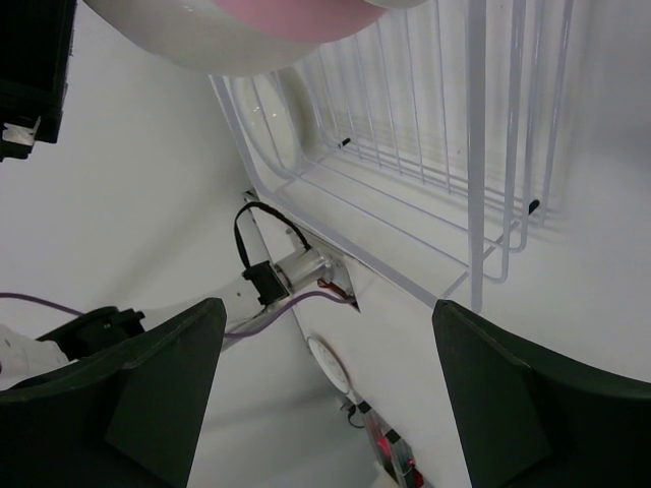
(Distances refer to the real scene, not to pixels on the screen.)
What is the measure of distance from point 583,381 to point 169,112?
921mm

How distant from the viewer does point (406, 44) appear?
12.71 inches

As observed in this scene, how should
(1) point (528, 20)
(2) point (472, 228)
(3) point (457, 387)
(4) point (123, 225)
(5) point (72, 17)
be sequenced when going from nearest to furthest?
(3) point (457, 387) → (5) point (72, 17) → (2) point (472, 228) → (1) point (528, 20) → (4) point (123, 225)

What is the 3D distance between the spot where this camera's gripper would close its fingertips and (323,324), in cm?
85.5

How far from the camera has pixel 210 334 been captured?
0.131 m

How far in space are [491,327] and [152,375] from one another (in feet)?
0.286

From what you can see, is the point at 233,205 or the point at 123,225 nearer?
the point at 123,225

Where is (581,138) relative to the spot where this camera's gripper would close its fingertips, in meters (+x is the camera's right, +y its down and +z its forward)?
(0.157, -0.090, 0.096)

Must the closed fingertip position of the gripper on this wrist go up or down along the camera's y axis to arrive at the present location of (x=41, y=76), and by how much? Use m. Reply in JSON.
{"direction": "up", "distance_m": 0.090}

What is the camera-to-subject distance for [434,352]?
556mm

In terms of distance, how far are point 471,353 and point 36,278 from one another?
97.6cm

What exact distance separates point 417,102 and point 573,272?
18.7cm

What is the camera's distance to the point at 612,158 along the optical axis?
0.235 metres

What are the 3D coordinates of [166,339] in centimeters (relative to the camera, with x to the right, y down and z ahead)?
(-4.2, 2.3, 10.1)

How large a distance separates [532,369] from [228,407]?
4.346ft

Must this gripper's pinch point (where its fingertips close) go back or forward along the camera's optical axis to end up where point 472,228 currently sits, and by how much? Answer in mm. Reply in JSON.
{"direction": "forward", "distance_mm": 55}

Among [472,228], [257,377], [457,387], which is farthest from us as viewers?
[257,377]

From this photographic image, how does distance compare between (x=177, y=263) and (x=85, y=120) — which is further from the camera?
(x=177, y=263)

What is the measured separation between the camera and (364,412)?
104.0 centimetres

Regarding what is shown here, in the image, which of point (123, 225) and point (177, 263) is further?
point (177, 263)

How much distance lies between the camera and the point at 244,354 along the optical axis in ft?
3.977

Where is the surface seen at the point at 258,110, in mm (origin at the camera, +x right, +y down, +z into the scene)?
(-112, -209, 603)

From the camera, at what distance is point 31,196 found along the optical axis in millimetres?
769

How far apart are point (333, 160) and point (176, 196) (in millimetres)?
540

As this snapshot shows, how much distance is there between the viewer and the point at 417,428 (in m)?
0.790

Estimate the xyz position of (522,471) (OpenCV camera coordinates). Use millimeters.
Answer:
(39, 45, 81)

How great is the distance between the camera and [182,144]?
2.895 ft
